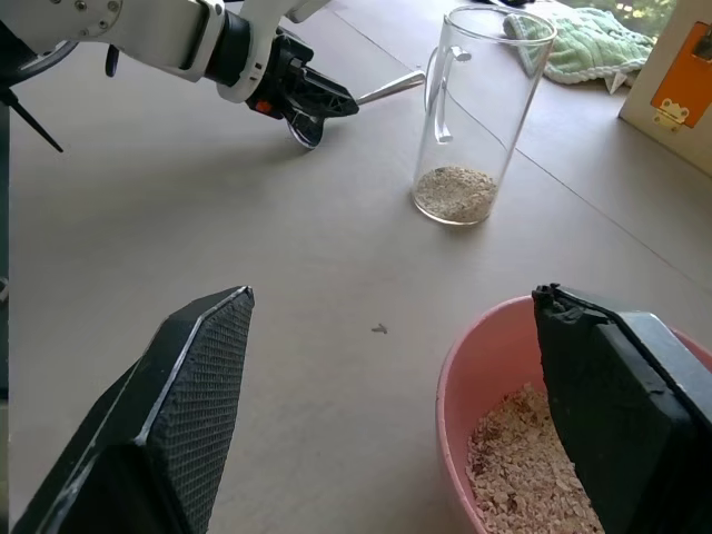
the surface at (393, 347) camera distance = 24 centimetres.
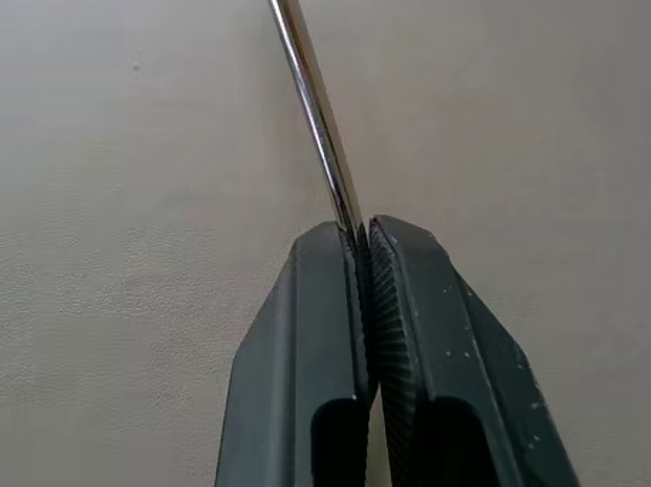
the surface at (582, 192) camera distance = 13 centimetres.
